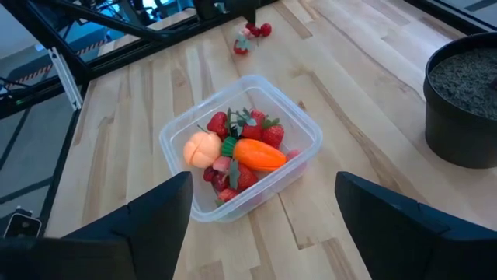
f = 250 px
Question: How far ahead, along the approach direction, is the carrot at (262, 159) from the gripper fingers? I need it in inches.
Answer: Around 7.5 in forward.

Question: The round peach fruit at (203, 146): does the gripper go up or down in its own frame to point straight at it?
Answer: The gripper should go down.

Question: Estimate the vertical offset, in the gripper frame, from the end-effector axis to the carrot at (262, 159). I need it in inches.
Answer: Go 3.1 in down.

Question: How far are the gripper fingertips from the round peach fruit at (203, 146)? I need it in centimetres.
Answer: Distance is 24.3 cm.

